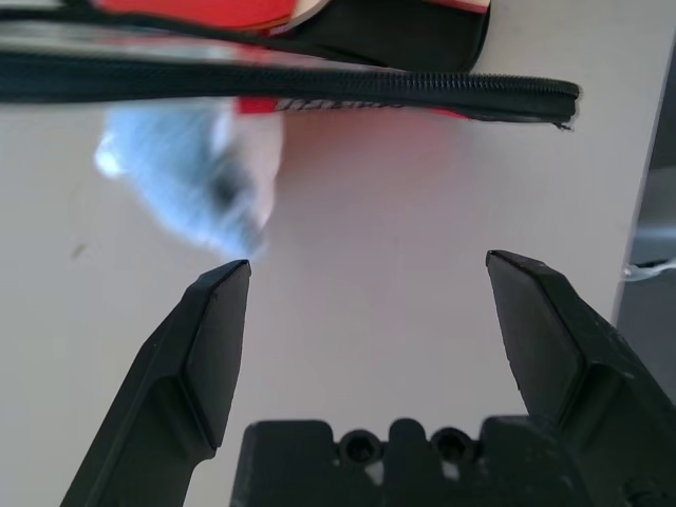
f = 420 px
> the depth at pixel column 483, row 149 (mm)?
216 millimeters from the camera.
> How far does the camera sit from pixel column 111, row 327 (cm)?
I'd say 16.7 centimeters.
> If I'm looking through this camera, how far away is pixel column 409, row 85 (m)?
Around 0.126 meters.
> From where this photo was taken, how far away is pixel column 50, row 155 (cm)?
Somewhere near 19.6 centimeters.
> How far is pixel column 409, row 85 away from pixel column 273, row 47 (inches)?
They're about 5.1 inches apart.
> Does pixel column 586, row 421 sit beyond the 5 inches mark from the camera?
No.
